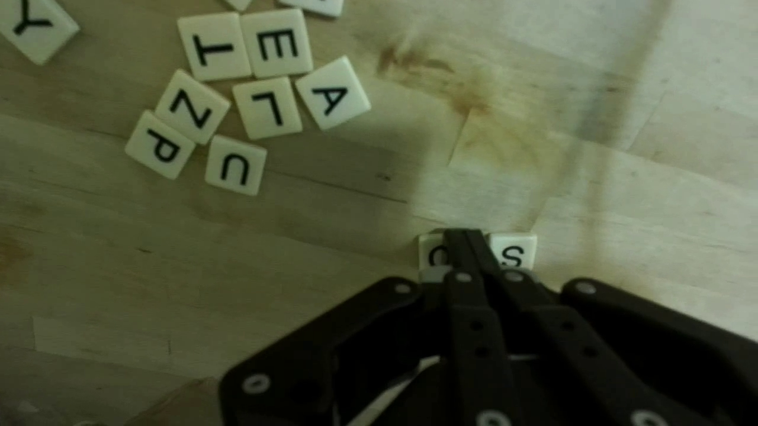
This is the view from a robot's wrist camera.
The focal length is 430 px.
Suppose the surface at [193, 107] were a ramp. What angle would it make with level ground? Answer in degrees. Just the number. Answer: 1
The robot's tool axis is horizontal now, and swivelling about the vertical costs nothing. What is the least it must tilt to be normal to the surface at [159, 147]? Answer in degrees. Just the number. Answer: 90
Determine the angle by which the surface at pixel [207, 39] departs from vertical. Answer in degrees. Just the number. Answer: 88
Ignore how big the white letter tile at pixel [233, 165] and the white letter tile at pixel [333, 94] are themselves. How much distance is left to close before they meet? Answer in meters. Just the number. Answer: 0.02
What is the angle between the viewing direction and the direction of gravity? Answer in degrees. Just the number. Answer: 30
